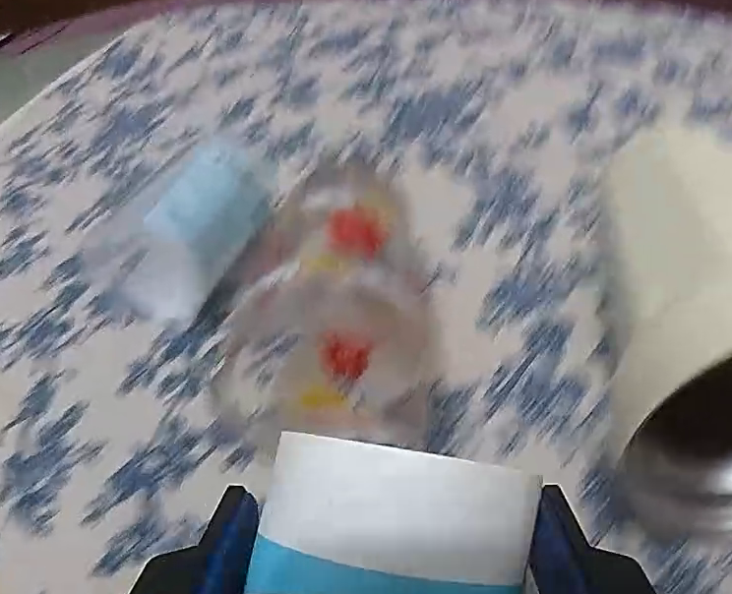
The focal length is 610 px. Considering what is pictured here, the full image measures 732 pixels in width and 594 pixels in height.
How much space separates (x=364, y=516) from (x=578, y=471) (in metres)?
0.122

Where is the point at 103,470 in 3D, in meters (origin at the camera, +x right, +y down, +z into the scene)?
(-0.100, 0.064, 0.208)

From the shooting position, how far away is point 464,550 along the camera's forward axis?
0.269 feet

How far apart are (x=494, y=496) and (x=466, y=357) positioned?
5.49 inches

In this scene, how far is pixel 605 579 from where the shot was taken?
79mm

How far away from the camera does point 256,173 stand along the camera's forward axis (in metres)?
0.273

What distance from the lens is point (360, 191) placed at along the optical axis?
0.221m

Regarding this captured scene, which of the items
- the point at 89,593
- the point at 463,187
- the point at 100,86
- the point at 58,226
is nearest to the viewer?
the point at 89,593

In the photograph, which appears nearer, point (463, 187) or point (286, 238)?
point (286, 238)

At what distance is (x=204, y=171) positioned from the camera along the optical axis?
253mm

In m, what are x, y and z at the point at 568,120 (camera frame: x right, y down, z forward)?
(0.124, -0.112, 0.351)

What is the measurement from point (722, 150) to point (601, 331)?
0.085 meters

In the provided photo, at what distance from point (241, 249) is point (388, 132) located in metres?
0.139

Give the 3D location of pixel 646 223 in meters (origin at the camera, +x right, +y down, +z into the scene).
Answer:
(0.086, -0.024, 0.171)

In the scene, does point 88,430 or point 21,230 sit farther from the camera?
point 21,230

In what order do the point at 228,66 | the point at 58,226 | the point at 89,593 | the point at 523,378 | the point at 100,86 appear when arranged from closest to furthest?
1. the point at 89,593
2. the point at 523,378
3. the point at 58,226
4. the point at 228,66
5. the point at 100,86

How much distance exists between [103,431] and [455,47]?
38.7 cm

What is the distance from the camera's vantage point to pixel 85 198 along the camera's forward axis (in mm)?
364

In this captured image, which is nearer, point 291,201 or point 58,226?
point 291,201

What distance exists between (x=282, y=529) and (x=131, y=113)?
45.1 cm

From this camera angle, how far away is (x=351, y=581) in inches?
3.16

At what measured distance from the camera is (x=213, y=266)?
0.819 feet

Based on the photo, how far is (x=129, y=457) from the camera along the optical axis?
0.212 metres
